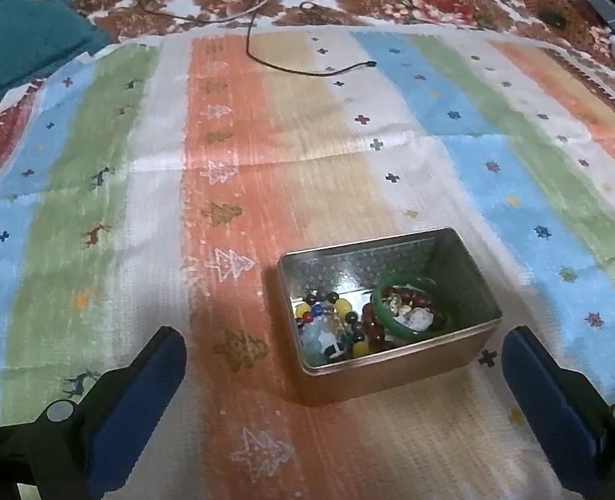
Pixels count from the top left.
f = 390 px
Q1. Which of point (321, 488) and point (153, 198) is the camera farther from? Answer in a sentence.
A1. I think point (153, 198).

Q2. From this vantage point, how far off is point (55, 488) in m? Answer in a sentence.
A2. I'd say 0.053 m.

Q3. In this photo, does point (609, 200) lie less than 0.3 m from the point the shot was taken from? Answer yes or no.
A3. No

